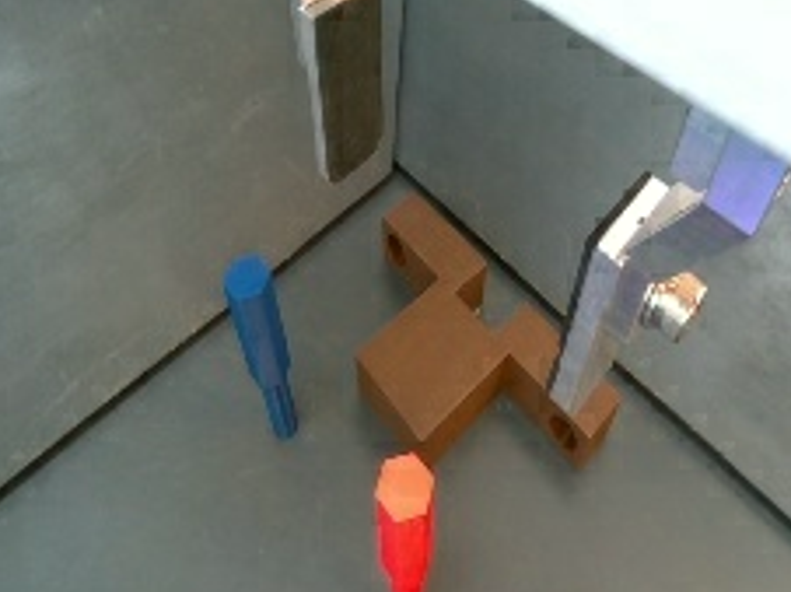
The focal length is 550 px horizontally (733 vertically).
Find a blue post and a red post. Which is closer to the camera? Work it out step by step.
Blue post: at (246, 281), depth ≈ 25.6 cm
Red post: at (404, 492), depth ≈ 20.6 cm
Depths: 20.6 < 25.6
Answer: red post
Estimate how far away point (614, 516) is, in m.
0.311
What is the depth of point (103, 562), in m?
0.296
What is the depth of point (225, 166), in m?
0.367
